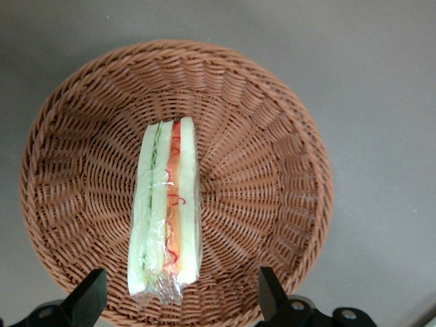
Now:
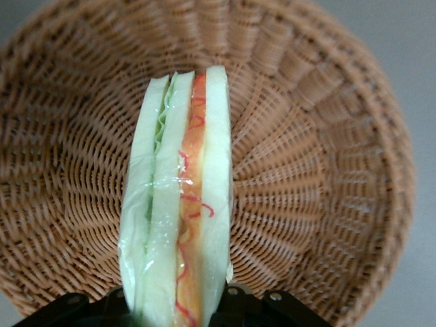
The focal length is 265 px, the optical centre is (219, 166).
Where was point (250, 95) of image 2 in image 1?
[222, 119]
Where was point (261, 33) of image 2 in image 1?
[226, 79]
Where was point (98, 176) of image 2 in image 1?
[112, 179]
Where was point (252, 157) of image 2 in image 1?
[224, 163]
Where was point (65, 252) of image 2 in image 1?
[86, 237]
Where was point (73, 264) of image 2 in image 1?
[92, 247]
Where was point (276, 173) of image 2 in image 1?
[242, 174]
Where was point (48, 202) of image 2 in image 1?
[74, 199]
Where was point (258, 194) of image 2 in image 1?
[229, 190]
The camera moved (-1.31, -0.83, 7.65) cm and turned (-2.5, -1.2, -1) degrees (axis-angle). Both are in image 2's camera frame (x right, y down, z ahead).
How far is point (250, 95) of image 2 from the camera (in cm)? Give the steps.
In image 1: (222, 119)
Lens distortion: small
Without the rotation = (222, 119) rotated by (2.5, 1.2, 1) degrees = (229, 107)
Disparity in x = 229 - 250 = -21 px
Pixels from centre = 229 - 219 = 10 px
Depth = (focal length * move right - pixels from centre * move ahead) / disparity = (265 * (-1.31) - 10 * 7.65) / (-21) = (-347.15 - 76.5) / (-21) = -423.65 / (-21) = 20.2 cm
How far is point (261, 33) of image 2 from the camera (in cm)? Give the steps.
In image 1: (226, 79)
Lens distortion: small
Without the rotation = (226, 79) rotated by (2.5, 1.2, 1) degrees = (233, 66)
Disparity in y = 66 - 33 = 33 px
Pixels from centre = 66 - 166 = -100 px
Depth = (focal length * move down - pixels from centre * move ahead) / disparity = (265 * (-0.83) - (-100) * 7.65) / 33 = (-219.95 - (-765)) / 33 = 545.05 / 33 = 16.5 cm
